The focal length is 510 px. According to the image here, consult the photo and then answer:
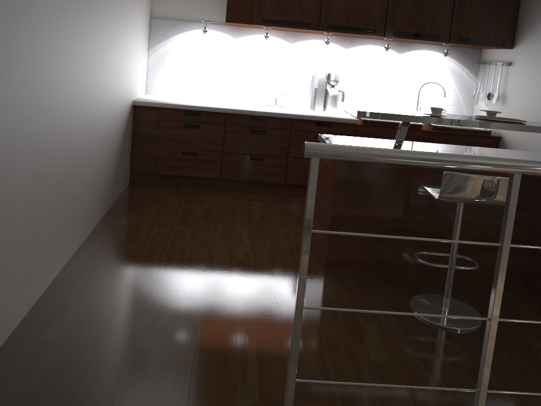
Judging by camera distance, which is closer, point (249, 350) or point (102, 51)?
point (249, 350)

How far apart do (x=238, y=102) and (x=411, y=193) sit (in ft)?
8.20

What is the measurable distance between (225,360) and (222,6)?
3755 millimetres

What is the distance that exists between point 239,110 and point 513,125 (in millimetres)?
2428

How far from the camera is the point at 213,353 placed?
2446 millimetres

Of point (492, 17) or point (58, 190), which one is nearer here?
point (58, 190)

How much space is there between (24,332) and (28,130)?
3.01ft

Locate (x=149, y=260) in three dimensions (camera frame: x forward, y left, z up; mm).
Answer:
(3303, 755, -353)

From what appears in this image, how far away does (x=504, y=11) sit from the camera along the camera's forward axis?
460 centimetres

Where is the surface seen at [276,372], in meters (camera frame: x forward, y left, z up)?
(2.36, -0.02, -0.72)

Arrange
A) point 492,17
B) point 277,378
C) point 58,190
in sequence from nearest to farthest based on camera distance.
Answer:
point 277,378 → point 58,190 → point 492,17

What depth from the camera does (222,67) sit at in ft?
17.0

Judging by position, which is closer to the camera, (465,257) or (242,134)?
(465,257)

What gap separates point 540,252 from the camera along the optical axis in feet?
11.3

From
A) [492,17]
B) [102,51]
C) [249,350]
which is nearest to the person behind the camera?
[249,350]

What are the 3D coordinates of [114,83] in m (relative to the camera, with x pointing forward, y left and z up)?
(3.80, 1.19, 0.91)

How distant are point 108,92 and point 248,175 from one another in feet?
5.47

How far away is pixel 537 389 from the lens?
246 centimetres

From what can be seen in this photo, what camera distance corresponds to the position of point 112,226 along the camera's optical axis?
12.5 feet

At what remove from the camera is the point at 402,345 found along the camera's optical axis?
106 inches

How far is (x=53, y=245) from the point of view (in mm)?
2858

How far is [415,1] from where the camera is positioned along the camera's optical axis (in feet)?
14.8

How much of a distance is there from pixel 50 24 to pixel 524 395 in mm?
2716
